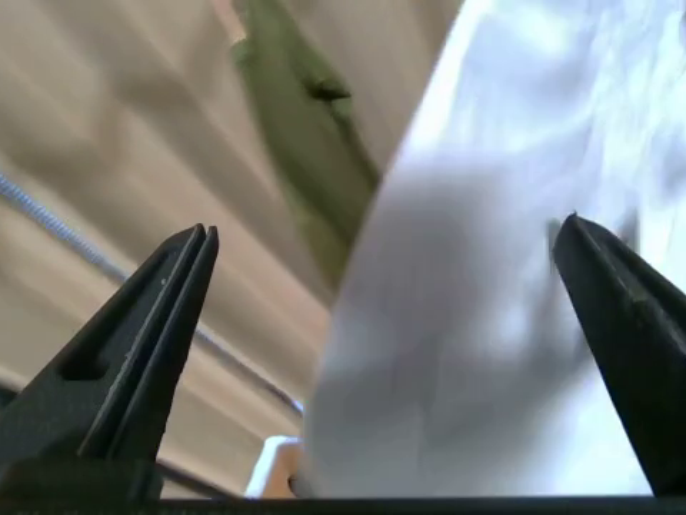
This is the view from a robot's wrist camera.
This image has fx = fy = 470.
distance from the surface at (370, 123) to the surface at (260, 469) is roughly 86.6 cm
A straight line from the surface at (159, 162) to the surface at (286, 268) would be 34.6 cm long.
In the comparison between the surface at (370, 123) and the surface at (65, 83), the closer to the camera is the surface at (65, 83).
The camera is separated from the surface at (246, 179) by 82.5 cm.
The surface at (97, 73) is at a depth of 56.6 cm.
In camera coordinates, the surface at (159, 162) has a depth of 71.1 cm.
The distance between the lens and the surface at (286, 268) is 96.6 cm.
